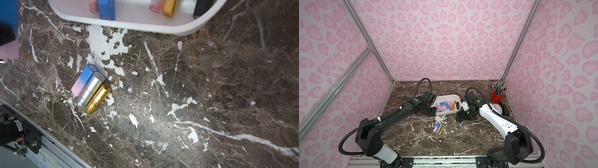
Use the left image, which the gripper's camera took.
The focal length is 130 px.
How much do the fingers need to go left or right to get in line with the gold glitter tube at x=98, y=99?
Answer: 9.5 centimeters left
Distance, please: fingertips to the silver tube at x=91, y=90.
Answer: 18.6 centimeters
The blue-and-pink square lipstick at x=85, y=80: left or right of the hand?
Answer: Left
